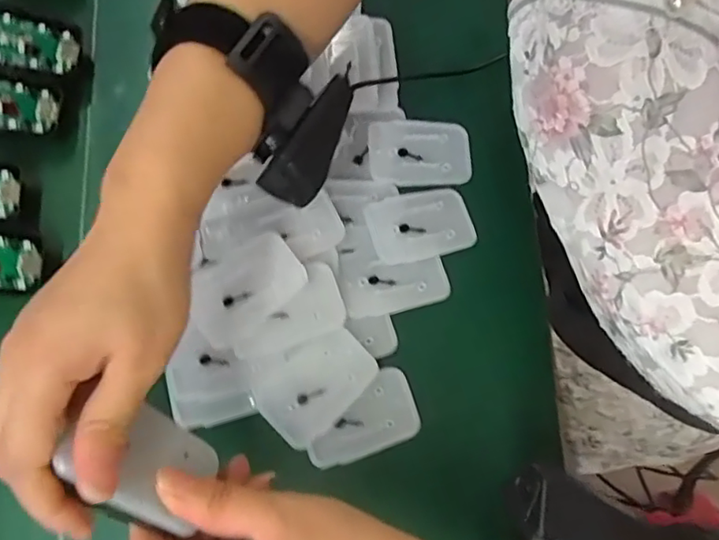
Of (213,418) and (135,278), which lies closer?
(135,278)

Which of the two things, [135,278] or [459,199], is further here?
[459,199]

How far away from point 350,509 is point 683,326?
14.9 cm

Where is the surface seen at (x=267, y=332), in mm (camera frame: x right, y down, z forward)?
(-54, 37, 334)

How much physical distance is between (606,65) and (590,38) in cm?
1.2

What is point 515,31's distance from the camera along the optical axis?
0.895 feet

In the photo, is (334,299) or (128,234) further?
(334,299)

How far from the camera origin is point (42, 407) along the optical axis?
0.675 ft

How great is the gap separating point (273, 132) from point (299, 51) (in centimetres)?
3.9

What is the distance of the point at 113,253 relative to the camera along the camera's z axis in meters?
0.221

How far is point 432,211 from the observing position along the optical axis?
37.7 centimetres

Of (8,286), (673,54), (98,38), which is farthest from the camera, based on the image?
(98,38)

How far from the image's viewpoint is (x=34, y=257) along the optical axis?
0.348m

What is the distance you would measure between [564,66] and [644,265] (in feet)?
0.284

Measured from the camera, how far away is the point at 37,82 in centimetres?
37.0

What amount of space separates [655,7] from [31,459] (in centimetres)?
28.0

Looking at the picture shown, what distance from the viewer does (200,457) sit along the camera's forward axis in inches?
10.18

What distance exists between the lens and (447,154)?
0.392 metres

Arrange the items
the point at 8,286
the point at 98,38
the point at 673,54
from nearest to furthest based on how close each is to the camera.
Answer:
the point at 673,54, the point at 8,286, the point at 98,38

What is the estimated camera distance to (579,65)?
237mm

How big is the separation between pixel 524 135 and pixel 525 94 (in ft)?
0.067

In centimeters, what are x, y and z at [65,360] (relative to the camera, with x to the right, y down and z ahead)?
(-11.0, 3.4, 20.8)

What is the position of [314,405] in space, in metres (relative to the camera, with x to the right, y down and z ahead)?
(-0.027, 0.080, 0.339)
